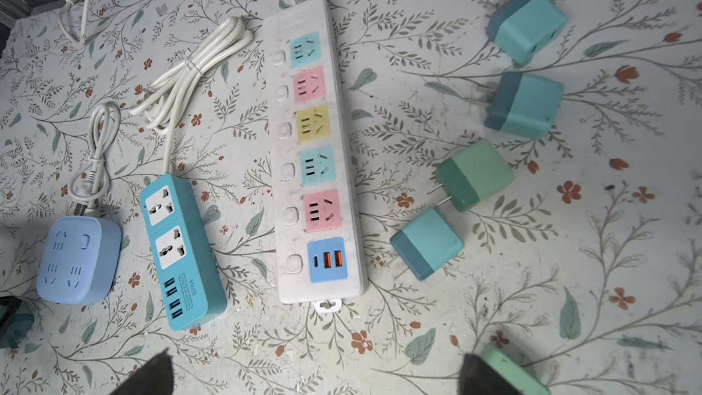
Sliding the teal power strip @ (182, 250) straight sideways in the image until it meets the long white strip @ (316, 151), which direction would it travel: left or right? right
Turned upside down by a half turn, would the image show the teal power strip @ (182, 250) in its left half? no
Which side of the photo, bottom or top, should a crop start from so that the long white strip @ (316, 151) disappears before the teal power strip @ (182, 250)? top
